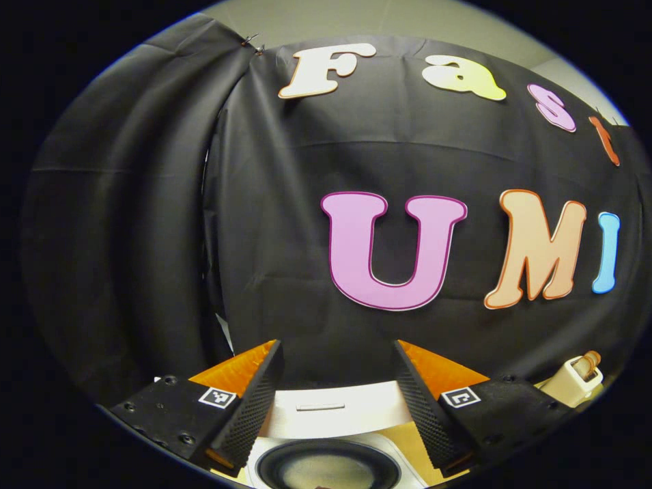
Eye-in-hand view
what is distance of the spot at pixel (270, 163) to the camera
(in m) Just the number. 0.499
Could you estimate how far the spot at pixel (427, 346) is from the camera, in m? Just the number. 0.459
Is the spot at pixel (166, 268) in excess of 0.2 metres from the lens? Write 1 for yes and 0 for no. 1
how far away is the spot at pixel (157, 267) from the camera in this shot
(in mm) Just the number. 352
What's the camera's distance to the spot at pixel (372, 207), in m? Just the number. 0.461
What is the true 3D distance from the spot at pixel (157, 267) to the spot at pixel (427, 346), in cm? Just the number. 66.5
